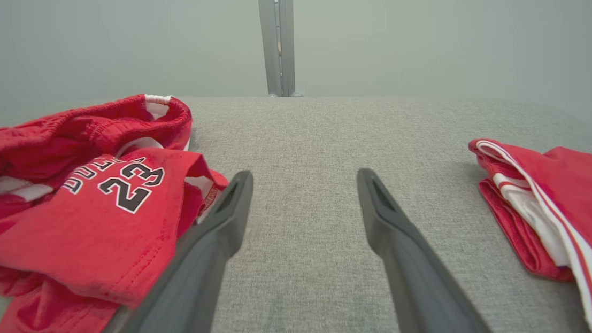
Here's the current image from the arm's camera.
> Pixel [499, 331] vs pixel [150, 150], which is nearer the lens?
pixel [499, 331]
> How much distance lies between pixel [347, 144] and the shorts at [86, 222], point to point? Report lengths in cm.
21.9 centimeters
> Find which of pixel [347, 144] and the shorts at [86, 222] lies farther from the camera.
pixel [347, 144]
